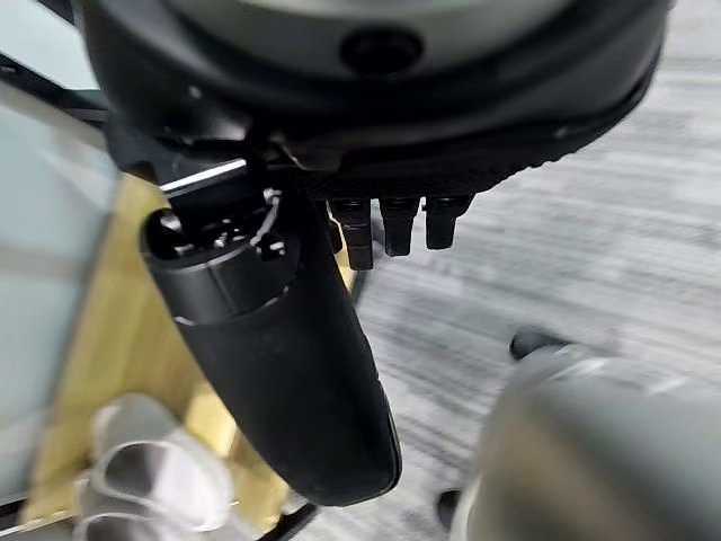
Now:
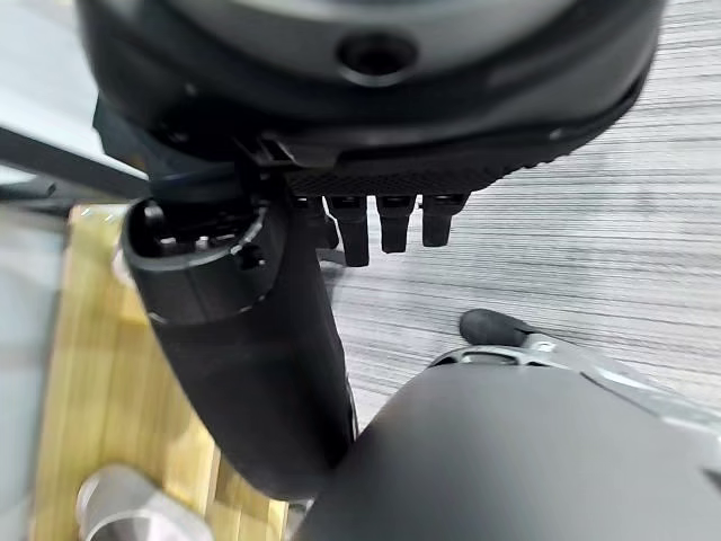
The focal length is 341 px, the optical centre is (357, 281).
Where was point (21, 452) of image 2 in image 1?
[47, 365]
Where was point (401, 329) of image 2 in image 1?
[433, 317]
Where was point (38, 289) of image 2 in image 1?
[96, 206]
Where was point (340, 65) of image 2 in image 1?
on the gripper
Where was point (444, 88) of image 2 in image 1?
on the gripper
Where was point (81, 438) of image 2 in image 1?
[109, 363]
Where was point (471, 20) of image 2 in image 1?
on the gripper
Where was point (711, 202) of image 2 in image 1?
out of view
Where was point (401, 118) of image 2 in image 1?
on the gripper
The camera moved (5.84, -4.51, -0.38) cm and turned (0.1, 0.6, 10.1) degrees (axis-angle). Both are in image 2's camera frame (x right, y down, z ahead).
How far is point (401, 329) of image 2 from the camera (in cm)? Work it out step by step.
Same point in image 1: (433, 317)
Lens distortion: small
With the camera's turn undone = (433, 317) rotated by (-0.1, -0.6, -10.1) degrees = (434, 304)
Disparity in x = 434 − 401 = 33 px
Pixels from centre = 434 − 357 = 77 px
Depth = (focal length × move right − pixels from centre × move ahead) / disparity = (341 × 5.84 − 77 × (-0.38)) / 33 = (1991.44 − (-29.26)) / 33 = 2020.7 / 33 = 61.2 cm
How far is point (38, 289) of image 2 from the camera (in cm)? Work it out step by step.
Same point in image 1: (96, 206)
Lens distortion: small
With the camera's turn undone = (96, 206) rotated by (-0.1, -0.6, -10.1) degrees = (81, 254)
Disparity in x = 81 − 38 = 43 px
Pixels from centre = 81 − 357 = -276 px
Depth = (focal length × move right − pixels from centre × move ahead) / disparity = (341 × 5.84 − (-276) × (-0.38)) / 43 = (1991.44 − 104.88) / 43 = 1886.56 / 43 = 43.9 cm
